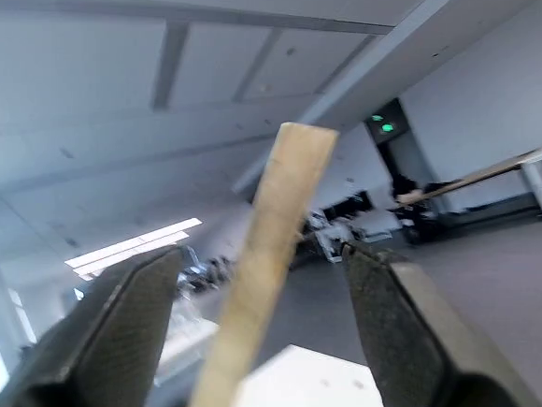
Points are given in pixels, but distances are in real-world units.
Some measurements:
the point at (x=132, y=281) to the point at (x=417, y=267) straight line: 6.9 cm.
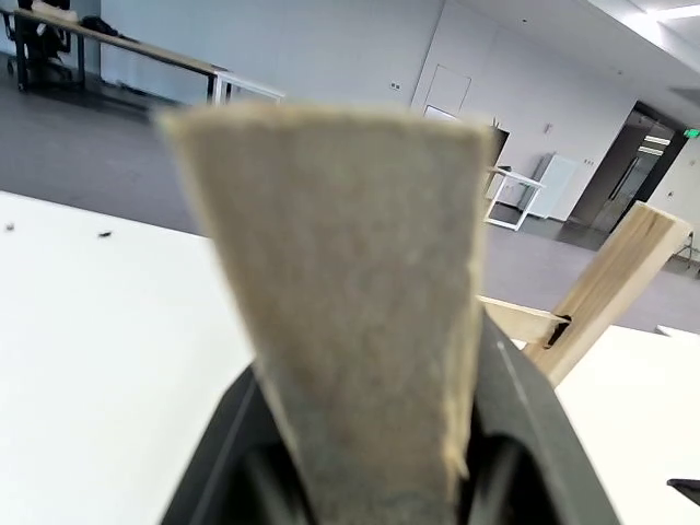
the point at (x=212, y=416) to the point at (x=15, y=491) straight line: 22.8 cm.
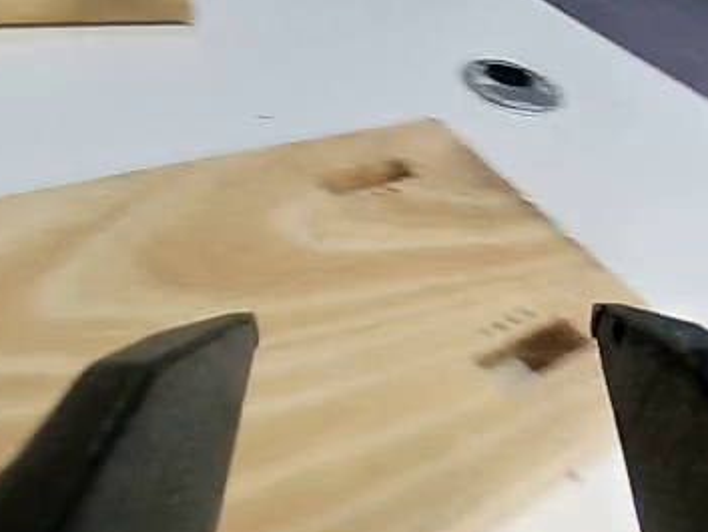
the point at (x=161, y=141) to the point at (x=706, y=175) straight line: 26.9 cm.
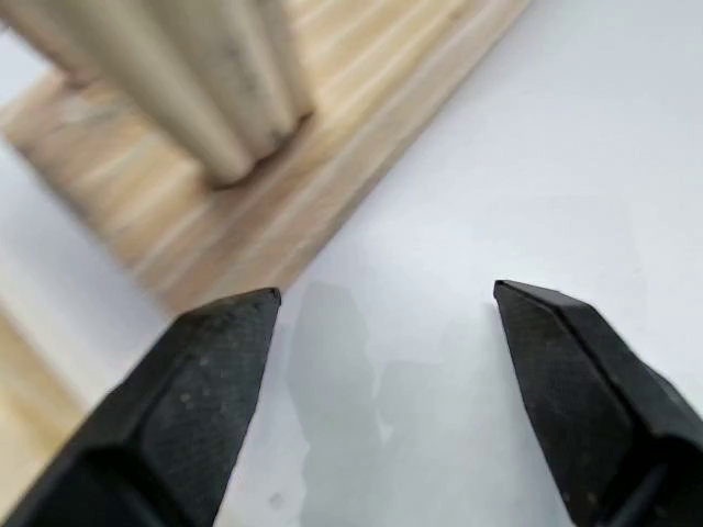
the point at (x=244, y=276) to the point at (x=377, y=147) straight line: 6.9 cm.
